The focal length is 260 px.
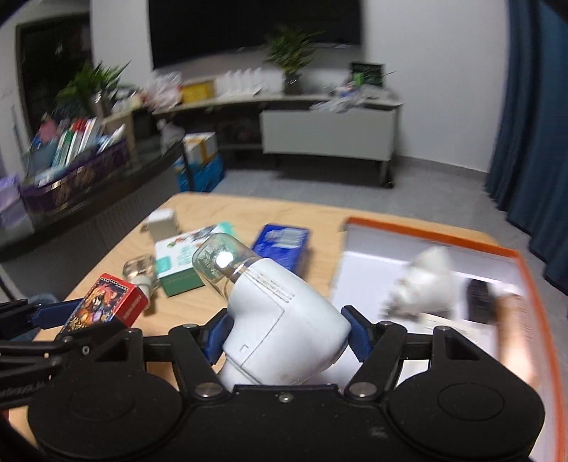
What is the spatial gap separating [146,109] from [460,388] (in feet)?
2.901

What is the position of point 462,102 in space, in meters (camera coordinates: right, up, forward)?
(1.084, 0.911, 1.173)

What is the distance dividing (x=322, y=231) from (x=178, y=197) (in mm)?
293

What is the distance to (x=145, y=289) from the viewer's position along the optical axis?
0.852ft

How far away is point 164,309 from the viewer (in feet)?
0.882

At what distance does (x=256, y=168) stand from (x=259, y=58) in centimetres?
73.2

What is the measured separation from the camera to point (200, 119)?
1336 mm

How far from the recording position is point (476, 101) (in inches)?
44.37

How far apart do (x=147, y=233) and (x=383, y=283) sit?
0.356m

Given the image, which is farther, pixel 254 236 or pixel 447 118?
pixel 447 118

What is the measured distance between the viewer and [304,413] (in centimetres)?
5.0

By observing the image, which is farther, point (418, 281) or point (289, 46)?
point (289, 46)

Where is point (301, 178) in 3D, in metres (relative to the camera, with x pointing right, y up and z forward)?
(0.087, 0.395, 1.427)

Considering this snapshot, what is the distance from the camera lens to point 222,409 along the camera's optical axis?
0.050 meters

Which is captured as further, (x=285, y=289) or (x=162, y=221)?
(x=162, y=221)

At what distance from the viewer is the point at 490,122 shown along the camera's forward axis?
1.168 metres

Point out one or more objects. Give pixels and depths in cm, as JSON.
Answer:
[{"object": "orange-rimmed tray", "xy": [424, 232], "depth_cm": 27.8}, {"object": "blue box", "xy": [282, 245], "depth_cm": 29.2}, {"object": "teal box", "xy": [185, 261], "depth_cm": 27.8}]

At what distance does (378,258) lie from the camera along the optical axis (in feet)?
1.024
